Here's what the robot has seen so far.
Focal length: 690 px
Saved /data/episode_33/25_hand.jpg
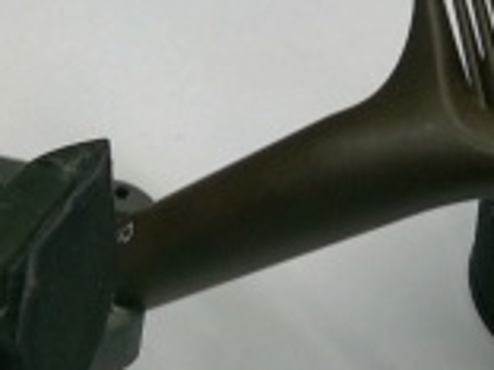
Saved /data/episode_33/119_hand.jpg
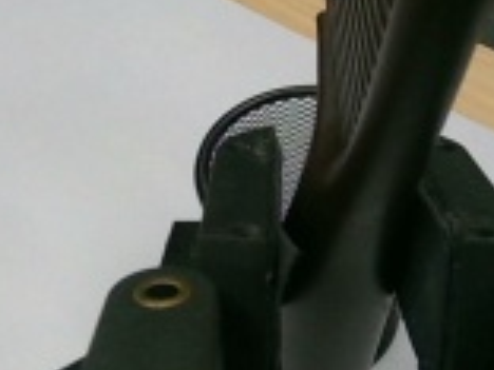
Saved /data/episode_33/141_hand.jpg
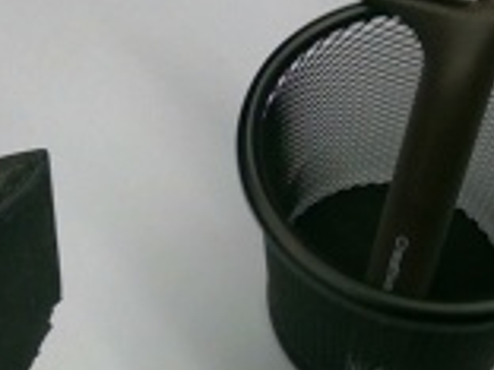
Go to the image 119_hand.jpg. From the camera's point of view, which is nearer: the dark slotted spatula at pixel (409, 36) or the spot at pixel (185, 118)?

the dark slotted spatula at pixel (409, 36)

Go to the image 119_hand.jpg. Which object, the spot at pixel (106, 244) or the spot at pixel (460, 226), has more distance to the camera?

the spot at pixel (106, 244)

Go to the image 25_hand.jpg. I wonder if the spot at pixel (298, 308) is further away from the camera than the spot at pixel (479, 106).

yep

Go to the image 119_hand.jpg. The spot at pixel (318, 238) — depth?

3.5 inches

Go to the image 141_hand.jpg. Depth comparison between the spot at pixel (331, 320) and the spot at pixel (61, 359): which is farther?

the spot at pixel (61, 359)

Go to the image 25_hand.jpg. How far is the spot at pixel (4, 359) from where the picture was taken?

2.8 inches

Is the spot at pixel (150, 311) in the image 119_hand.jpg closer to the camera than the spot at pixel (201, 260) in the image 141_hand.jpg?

yep

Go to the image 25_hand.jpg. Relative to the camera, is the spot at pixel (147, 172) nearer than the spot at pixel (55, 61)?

yep

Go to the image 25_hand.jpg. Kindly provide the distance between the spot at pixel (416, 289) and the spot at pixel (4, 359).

8.2 inches

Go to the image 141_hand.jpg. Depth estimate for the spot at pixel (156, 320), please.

9.5 inches

